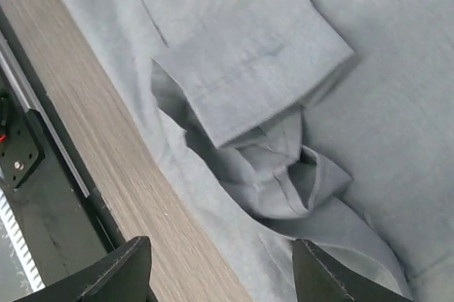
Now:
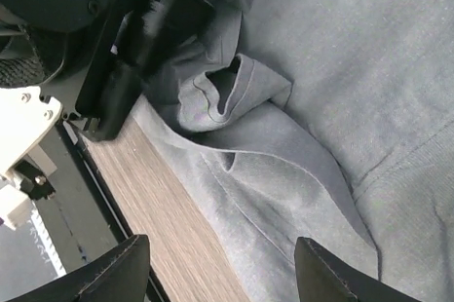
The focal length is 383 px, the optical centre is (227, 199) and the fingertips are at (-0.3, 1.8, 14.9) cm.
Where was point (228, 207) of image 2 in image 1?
[283, 285]
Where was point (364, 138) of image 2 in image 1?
[423, 236]
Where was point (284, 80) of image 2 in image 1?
[347, 175]
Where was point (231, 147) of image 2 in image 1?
[302, 236]
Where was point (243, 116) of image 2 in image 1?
[314, 207]
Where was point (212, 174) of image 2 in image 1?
[268, 253]
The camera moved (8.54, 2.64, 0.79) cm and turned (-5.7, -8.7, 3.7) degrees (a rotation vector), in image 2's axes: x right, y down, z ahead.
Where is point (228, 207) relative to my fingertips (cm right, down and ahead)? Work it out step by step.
Match in image 1: (283, 285)
Lens distortion: small
Without the rotation = (283, 285) rotated by (5.7, 8.7, -3.7) degrees = (347, 242)
Shift in x = 347 - 228 = 119 px
Pixels from centre = 347 - 227 = 120 px
Depth = (focal length * move right - pixels from centre * move ahead) / shift = (383 * 8.54 - 120 * 0.79) / 119 = (3270.82 - 94.8) / 119 = 3176.02 / 119 = 26.7 cm
Right of the camera = (x - centre x) * depth / focal length = (228 - 227) * 26.7 / 383 = 0.1 cm
Down from the camera = (y - centre y) * depth / focal length = (207 - 199) * 26.7 / 383 = 0.6 cm
Offset = (right, down, depth) - fingertips = (0.1, 0.6, 26.7) - (-0.3, 1.8, 14.9) = (0.4, -1.2, 11.8) cm
If I closed now, would that point be between the fingertips? no
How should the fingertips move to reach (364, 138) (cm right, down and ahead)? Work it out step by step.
Match in image 1: (423, 236)
Lens distortion: small
Without the rotation = (423, 236) rotated by (5.7, 8.7, -3.7) degrees = (503, 184)
Shift in x = 503 - 364 = 139 px
Pixels from centre = 503 - 227 = 276 px
Depth = (focal length * move right - pixels from centre * move ahead) / shift = (383 * 8.54 - 276 * 0.79) / 139 = (3270.82 - 218.04) / 139 = 3052.78 / 139 = 22.0 cm
Right of the camera = (x - centre x) * depth / focal length = (364 - 227) * 22.0 / 383 = 7.9 cm
Down from the camera = (y - centre y) * depth / focal length = (138 - 199) * 22.0 / 383 = -3.5 cm
Offset = (right, down, depth) - fingertips = (7.9, -3.5, 22.0) - (-0.3, 1.8, 14.9) = (8.2, -5.3, 7.1) cm
If I closed now, would that point be between the fingertips? no
